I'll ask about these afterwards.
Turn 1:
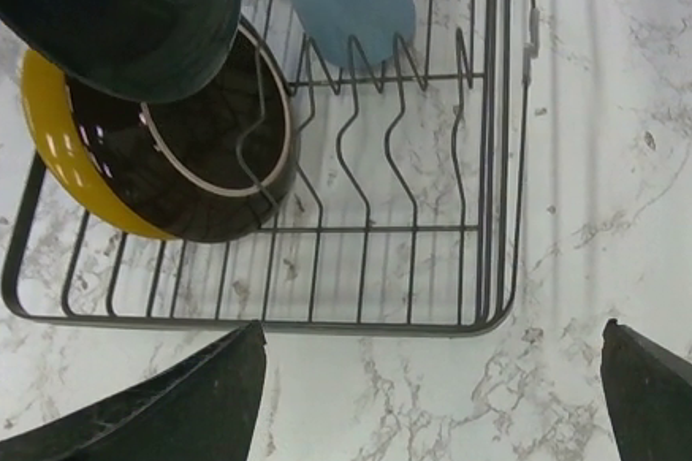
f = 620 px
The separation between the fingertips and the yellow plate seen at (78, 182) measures 25.9 cm.
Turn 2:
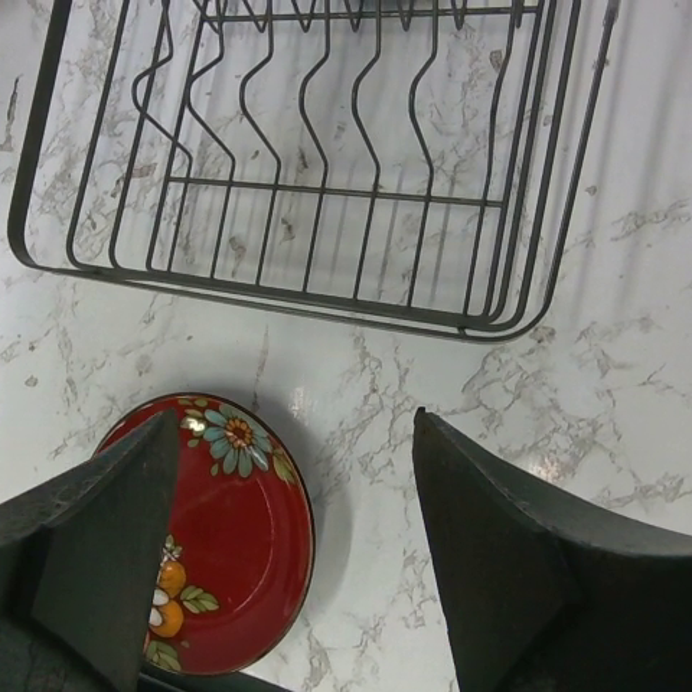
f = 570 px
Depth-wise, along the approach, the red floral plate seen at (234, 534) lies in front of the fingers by 4.9 cm.
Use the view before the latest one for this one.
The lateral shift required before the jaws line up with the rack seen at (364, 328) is 4.2 cm left.
